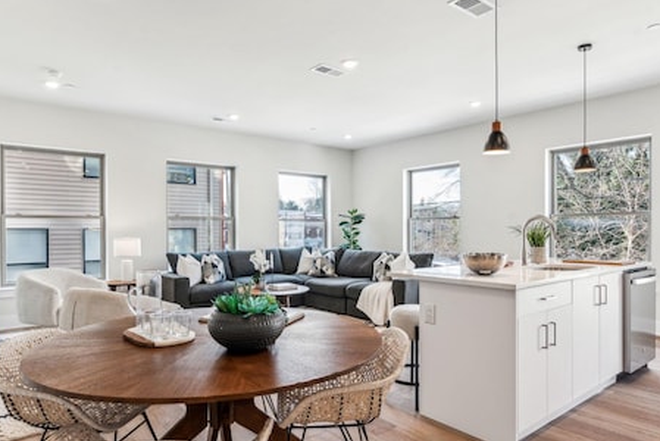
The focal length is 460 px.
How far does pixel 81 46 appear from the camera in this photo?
372cm

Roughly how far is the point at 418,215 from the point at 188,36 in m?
4.72

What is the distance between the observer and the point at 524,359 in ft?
7.76

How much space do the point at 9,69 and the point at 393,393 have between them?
4326 mm

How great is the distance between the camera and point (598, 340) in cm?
307

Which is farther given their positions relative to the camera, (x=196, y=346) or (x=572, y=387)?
(x=572, y=387)

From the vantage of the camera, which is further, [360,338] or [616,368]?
[616,368]

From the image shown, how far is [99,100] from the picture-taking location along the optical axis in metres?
5.28

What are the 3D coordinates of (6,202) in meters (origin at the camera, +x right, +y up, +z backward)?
(-3.67, 0.20, -5.36)

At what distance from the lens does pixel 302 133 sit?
698 cm

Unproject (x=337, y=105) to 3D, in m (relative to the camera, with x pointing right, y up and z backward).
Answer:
(0.09, 1.34, -5.46)

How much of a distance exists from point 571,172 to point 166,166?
203 inches

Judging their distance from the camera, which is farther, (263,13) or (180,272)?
(180,272)

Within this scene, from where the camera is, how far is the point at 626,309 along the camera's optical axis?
10.9ft

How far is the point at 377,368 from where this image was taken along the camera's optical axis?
78.2 inches

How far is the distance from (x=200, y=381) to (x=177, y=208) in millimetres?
5474

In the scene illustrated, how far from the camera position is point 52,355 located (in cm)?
160

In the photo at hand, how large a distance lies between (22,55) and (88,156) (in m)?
2.06

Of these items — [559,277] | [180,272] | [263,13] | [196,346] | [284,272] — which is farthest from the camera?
[284,272]

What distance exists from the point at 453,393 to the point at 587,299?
113 centimetres

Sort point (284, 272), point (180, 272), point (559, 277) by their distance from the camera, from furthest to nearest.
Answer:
point (284, 272) → point (180, 272) → point (559, 277)

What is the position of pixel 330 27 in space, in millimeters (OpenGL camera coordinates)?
(3, 1381, -3385)

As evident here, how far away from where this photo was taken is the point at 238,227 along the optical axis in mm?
6946
